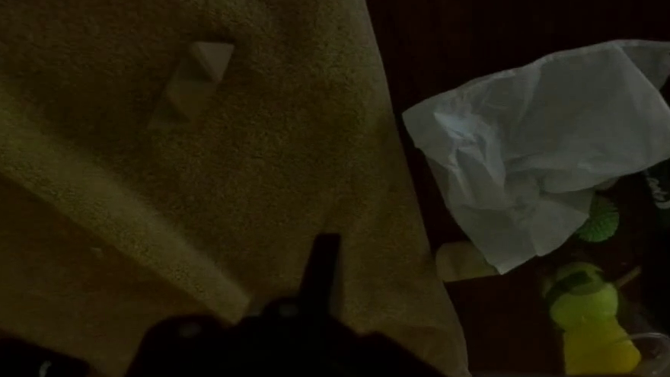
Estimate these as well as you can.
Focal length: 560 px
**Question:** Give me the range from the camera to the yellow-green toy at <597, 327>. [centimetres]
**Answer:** 44.7cm

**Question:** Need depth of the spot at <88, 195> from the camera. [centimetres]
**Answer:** 35.5cm

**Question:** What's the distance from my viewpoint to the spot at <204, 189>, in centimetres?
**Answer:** 37.7cm

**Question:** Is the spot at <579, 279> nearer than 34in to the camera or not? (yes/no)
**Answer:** yes

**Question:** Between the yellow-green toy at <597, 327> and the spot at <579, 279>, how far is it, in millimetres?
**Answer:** 42mm

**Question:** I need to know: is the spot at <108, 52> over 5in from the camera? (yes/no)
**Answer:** yes

